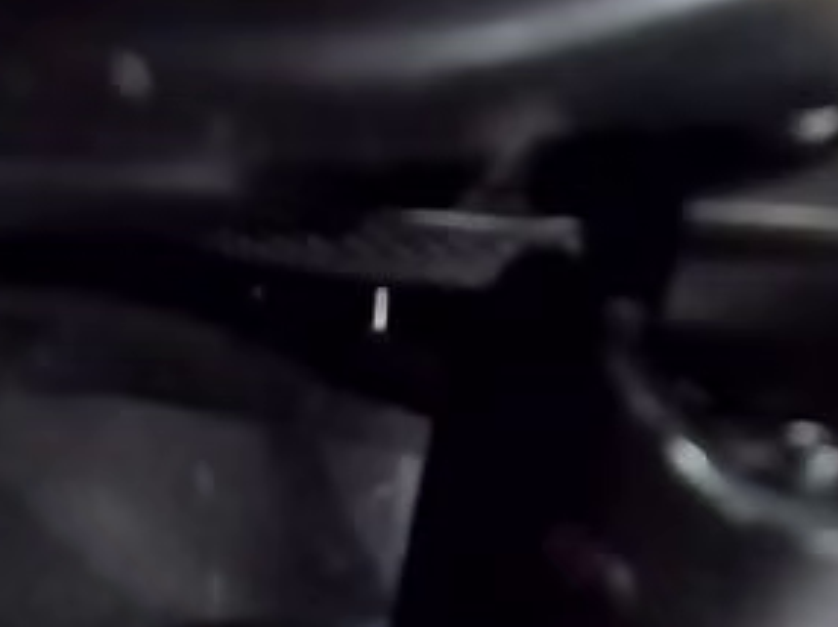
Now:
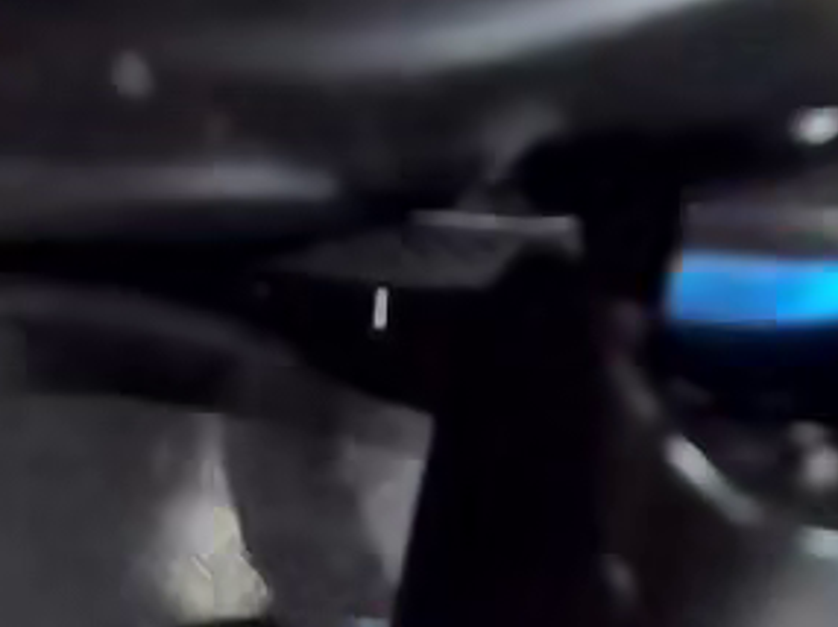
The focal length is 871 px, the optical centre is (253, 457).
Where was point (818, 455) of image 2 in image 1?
on the gripper
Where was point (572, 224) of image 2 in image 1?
on the gripper
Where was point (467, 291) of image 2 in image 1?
on the gripper
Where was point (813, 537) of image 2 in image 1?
on the gripper
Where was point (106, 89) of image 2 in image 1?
on the gripper
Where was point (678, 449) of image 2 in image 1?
on the gripper
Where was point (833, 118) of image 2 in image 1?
on the gripper
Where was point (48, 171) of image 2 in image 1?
on the gripper
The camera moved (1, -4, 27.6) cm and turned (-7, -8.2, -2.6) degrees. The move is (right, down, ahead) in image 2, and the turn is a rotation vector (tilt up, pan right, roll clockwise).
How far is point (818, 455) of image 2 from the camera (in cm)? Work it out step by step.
Match in image 1: it moves with the camera, so can't triangulate
Depth ~ 4.1 cm
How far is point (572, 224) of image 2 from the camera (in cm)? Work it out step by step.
Match in image 1: it moves with the camera, so can't triangulate
Depth ~ 6.3 cm
